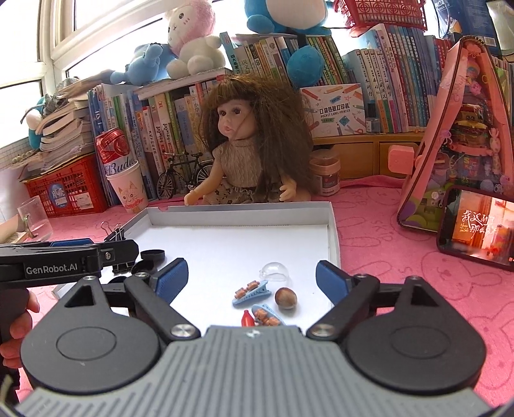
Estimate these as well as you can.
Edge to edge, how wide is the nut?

20 mm

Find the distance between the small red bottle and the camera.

190 mm

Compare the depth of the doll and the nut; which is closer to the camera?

the nut

